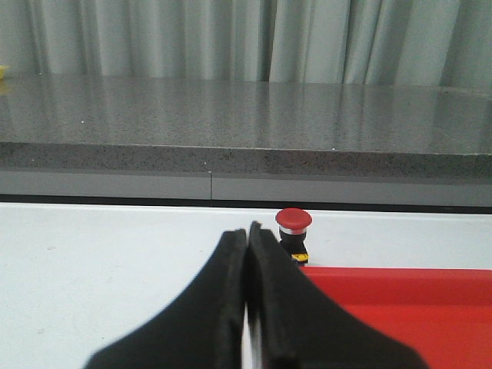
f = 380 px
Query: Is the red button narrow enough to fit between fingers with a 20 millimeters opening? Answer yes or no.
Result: No
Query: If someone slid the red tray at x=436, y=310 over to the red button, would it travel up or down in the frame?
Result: Up
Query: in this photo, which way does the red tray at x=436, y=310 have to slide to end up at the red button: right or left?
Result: Left
